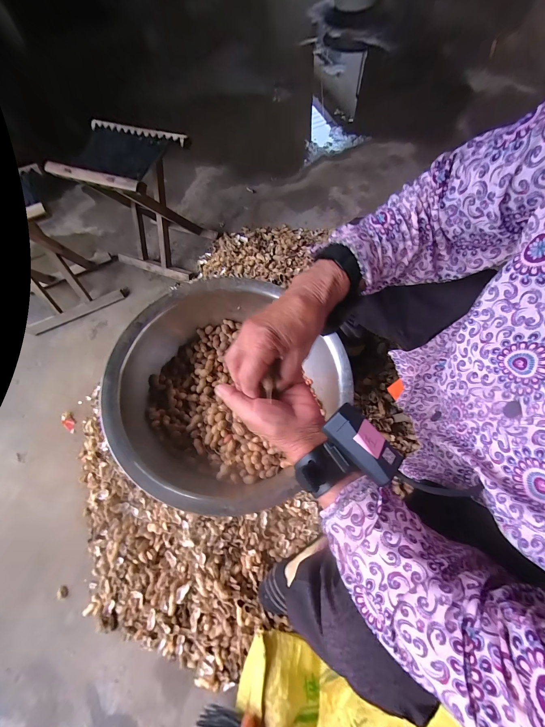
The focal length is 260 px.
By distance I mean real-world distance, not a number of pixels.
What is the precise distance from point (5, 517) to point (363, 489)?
881 mm

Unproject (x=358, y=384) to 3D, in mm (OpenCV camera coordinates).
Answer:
(222, 54, 669)

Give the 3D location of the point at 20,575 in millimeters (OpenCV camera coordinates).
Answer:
(-579, 487, 594)

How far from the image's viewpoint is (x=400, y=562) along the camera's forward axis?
7.45 inches

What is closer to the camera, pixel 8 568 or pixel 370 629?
pixel 370 629

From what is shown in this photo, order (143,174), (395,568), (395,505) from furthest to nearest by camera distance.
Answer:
(143,174), (395,505), (395,568)

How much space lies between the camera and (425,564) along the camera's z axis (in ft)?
0.609

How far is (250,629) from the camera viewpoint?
0.527 meters

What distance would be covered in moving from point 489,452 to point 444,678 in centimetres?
16.1

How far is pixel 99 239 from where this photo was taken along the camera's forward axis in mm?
1013

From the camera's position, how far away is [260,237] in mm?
889

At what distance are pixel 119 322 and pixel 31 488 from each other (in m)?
0.509

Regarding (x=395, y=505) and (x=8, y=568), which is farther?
(x=8, y=568)

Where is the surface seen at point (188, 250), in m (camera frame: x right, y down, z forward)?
(-0.312, -0.417, 0.956)

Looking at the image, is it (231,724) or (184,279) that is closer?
(231,724)

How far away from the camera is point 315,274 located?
26.8cm

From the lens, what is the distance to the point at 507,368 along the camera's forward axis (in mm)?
223

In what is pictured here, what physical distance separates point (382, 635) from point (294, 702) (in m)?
0.486

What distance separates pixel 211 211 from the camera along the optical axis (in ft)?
3.326

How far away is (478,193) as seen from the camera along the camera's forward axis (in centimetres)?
22.9

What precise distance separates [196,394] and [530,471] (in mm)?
525

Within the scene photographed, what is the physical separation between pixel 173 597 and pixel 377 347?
2.449ft

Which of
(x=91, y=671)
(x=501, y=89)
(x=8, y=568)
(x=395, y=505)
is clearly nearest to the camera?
(x=395, y=505)
